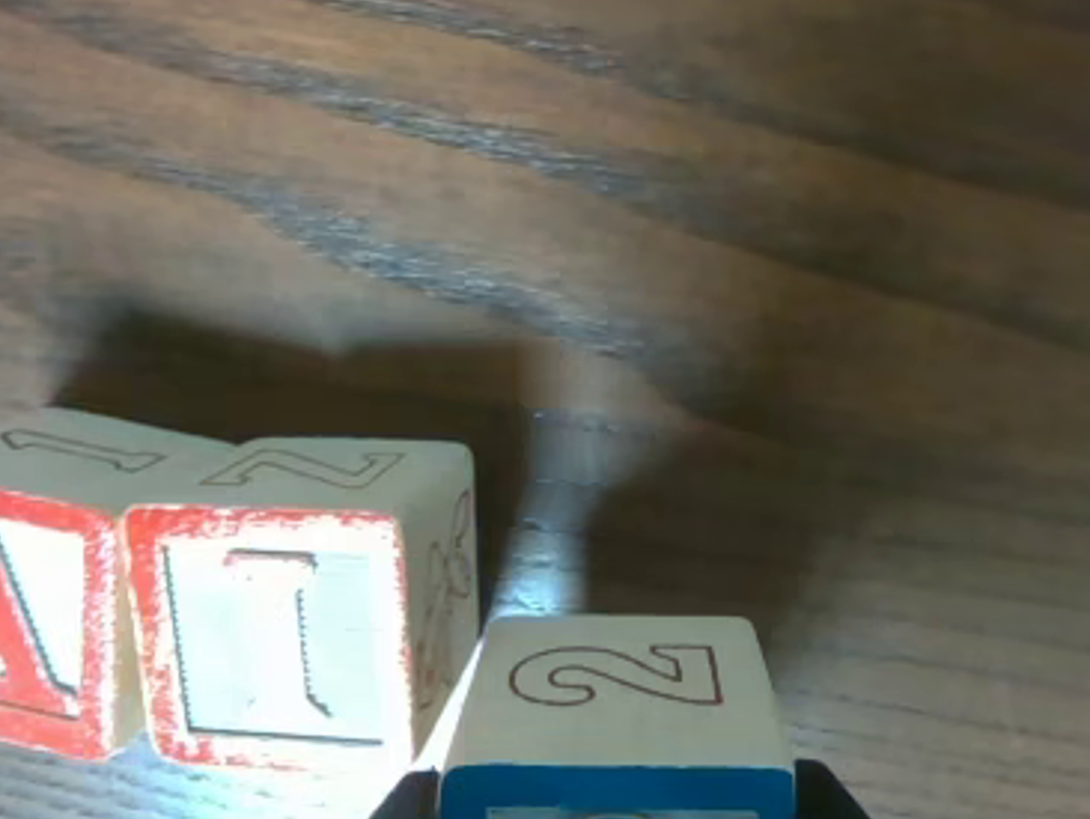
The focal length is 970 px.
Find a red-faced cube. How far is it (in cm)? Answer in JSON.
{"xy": [299, 549], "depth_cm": 9.5}
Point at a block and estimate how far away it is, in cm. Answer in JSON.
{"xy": [617, 778], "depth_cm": 7.9}
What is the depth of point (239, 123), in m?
0.116
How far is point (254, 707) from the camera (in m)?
0.101
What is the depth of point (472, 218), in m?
0.116
